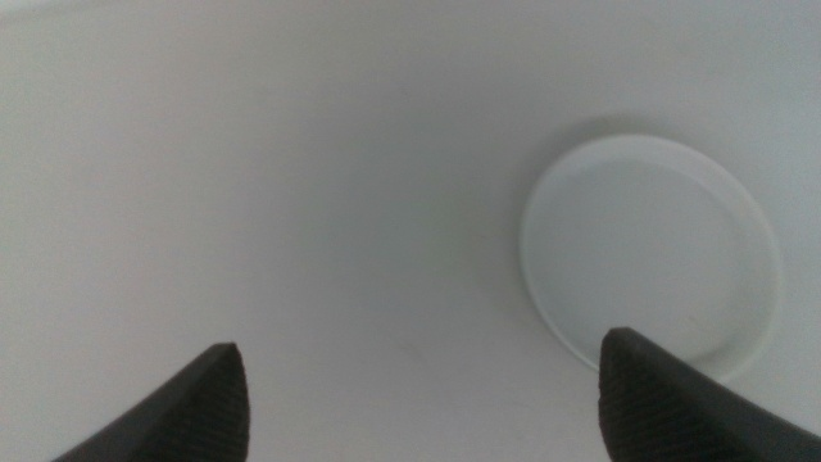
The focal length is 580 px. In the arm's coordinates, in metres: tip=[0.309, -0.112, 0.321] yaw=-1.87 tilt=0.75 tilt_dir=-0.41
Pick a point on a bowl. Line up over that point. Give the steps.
Bowl: at (652, 250)
Spot straight below the gripper: (381, 438)
Offset right in the image ≈ 0.213 m
Offset up in the image ≈ 0.135 m
Image right, in the arm's axes = (cos(yaw), sin(yaw)) = (cos(-1.87), sin(-1.87)) = (-0.295, -0.956)
Image up, in the arm's axes = (-sin(yaw), cos(yaw)) = (0.956, -0.295)
Move = offset right × image right + offset up × image up = 0.213 × (-0.295, -0.956) + 0.135 × (0.956, -0.295) = (0.066, -0.243) m
Goal = tip + move = (0.309, -0.112) + (0.066, -0.243) = (0.375, -0.355) m
Distance to move = √(0.066² + (-0.243)²) = 0.252 m
Lined up before moving (within 0.02 m)? 0.252 ≥ 0.02, so no
